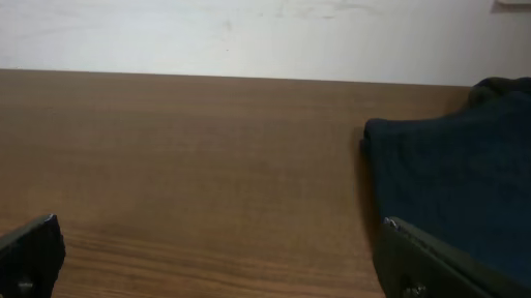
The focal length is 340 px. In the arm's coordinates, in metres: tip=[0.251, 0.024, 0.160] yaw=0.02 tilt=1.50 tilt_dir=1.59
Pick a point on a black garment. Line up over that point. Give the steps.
Black garment: pixel (462, 165)
Going straight down, the gripper lands: below the picture
Offset right in the picture ≈ 0.261 m
Offset up in the picture ≈ 0.224 m
Picture right, in the arm's axes = (cos(yaw), sin(yaw)) = (cos(0.02), sin(0.02)) = (1.000, 0.020)
Picture up, in the arm's axes = (-sin(yaw), cos(yaw)) = (-0.020, 1.000)
Move = offset right · picture right + offset up · picture up = 0.261 · (1.000, 0.020) + 0.224 · (-0.020, 1.000) = (0.257, 0.229) m
New position = tip + move = (0.251, 0.024) + (0.257, 0.229) = (0.508, 0.253) m
Distance to move = √(0.257² + 0.229²) = 0.344 m
Lined up already (within 0.02 m)? 0.344 ≥ 0.02, so no
